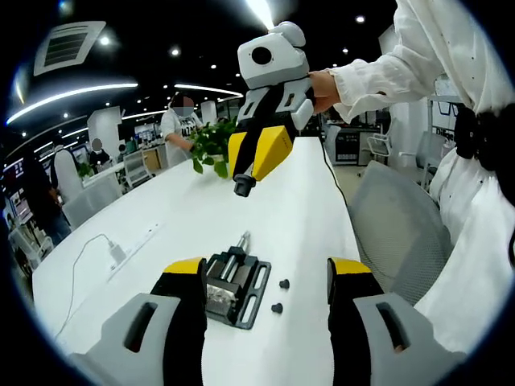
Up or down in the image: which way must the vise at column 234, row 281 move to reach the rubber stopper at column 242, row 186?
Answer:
up
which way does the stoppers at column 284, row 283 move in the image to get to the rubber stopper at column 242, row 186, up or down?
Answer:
up
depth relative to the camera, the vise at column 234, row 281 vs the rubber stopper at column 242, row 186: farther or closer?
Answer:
farther
